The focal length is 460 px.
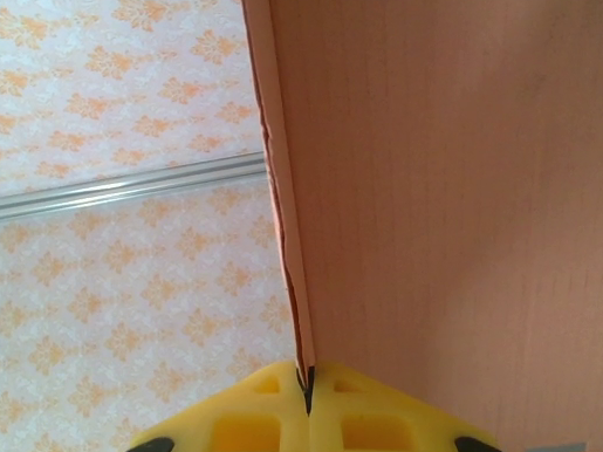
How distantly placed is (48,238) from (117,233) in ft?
0.389

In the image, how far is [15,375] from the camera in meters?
0.719

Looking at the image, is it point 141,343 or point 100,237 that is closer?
point 141,343

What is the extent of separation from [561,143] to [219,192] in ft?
2.417

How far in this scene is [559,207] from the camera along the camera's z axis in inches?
4.16

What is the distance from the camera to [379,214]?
0.106 meters

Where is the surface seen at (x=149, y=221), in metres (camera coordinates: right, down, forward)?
(-0.261, -0.008, 0.792)

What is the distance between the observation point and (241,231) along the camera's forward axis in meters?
0.784

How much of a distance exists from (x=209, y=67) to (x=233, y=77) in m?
0.039

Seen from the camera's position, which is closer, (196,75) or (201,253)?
(196,75)

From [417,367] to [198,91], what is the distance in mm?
561

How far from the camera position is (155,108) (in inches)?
24.85

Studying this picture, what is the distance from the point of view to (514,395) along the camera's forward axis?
13.1 centimetres

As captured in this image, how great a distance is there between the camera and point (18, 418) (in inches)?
27.50

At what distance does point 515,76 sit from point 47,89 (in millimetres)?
601

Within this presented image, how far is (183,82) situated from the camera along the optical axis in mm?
590

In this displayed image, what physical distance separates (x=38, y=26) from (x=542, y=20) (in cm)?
52.2

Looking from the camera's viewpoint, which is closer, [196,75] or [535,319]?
[535,319]

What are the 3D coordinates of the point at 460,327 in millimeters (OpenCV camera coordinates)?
(42, 27, 121)

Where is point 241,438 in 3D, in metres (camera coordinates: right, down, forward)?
(-0.009, 0.033, 0.072)

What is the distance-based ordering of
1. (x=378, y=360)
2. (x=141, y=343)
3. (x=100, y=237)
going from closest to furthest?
1. (x=378, y=360)
2. (x=141, y=343)
3. (x=100, y=237)

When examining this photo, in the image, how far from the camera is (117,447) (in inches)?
26.83

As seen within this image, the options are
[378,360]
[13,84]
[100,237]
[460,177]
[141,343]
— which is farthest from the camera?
[100,237]
